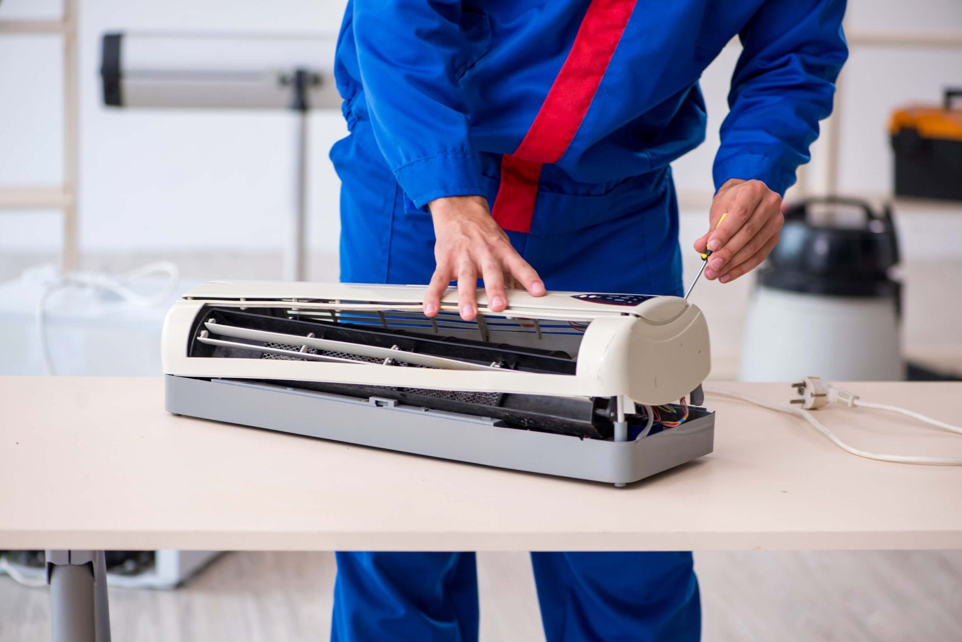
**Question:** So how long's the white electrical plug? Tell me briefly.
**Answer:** close to 0.08 m

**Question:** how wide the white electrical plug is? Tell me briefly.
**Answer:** Looks like 0.04 m.

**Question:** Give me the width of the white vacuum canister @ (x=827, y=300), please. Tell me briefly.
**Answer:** 0.37 m, roughly.

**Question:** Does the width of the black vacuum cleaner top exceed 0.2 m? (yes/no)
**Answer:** Yes

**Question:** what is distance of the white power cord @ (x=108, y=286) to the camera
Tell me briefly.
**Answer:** Maybe 2.72 m.

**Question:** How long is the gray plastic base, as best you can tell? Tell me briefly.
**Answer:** Best guess, 0.64 m.

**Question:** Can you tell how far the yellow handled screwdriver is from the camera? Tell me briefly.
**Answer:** Somewhere near 1.76 m.

